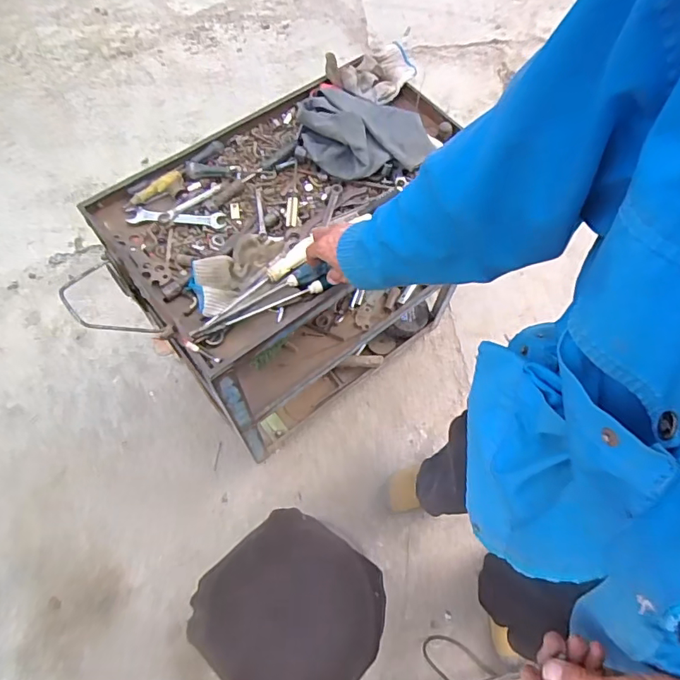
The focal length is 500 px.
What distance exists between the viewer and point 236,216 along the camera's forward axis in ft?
2.856

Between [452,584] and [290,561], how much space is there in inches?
23.90

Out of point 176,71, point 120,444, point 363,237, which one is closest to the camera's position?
point 363,237

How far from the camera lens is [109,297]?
166.0 cm

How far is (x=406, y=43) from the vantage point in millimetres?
1975

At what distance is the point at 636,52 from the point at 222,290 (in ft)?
2.096

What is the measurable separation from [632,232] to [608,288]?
0.029m

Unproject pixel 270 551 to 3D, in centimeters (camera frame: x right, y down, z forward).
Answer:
(-12.4, 37.9, 88.9)

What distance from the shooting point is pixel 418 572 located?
1298 millimetres

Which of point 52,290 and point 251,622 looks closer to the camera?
point 251,622

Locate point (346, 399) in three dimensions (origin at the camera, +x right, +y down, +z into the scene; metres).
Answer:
(0.017, 0.170, 1.431)

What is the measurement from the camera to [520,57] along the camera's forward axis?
6.429 feet

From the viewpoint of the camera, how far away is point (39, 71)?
2.153 m

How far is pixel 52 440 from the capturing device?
1.492m

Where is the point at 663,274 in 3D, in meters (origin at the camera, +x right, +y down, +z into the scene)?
(0.153, -0.031, 0.234)

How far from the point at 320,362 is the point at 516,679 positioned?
2.925 ft

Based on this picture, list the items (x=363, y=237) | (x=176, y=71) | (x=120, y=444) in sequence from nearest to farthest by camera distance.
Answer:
(x=363, y=237), (x=120, y=444), (x=176, y=71)

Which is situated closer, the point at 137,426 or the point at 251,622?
the point at 251,622

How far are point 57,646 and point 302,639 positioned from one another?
850mm

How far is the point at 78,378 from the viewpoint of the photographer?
5.149ft

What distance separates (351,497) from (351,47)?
1.797m

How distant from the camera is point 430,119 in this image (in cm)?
96.7

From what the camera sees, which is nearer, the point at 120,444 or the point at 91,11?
the point at 120,444
